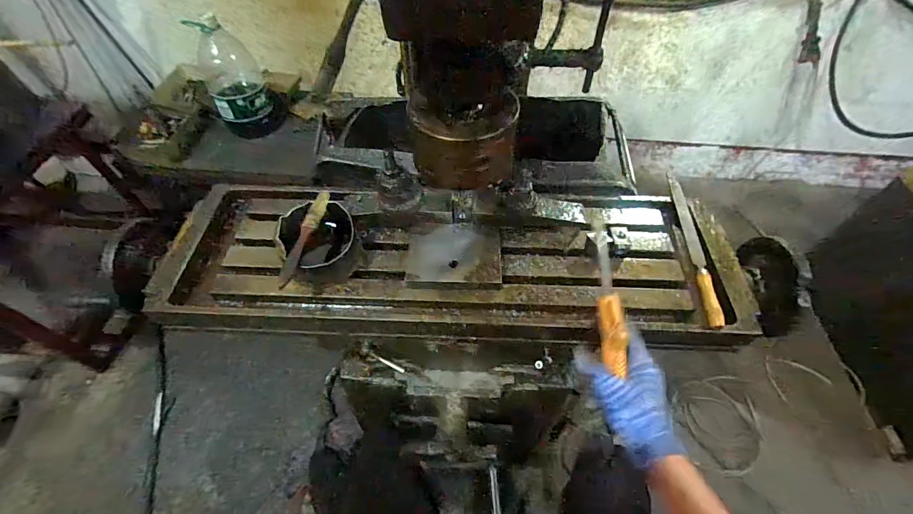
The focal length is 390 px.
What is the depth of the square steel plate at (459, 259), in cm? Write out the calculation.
Endpoints: (406, 258), (501, 257)
True size: about 13.2 cm
Apparent size = sqrt((501 - 406)^2 + (258 - 257)^2) = 95 px
Depth = focal length * true size / apparent size = 390 * 13.2 / 95 = 54.2 cm
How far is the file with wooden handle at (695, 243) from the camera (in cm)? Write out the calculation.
Endpoints: (672, 175), (717, 328)
True size: about 23.3 cm
Apparent size = sqrt((717 - 672)^2 + (328 - 175)^2) = 159 px
Depth = focal length * true size / apparent size = 390 * 23.3 / 159 = 57.2 cm
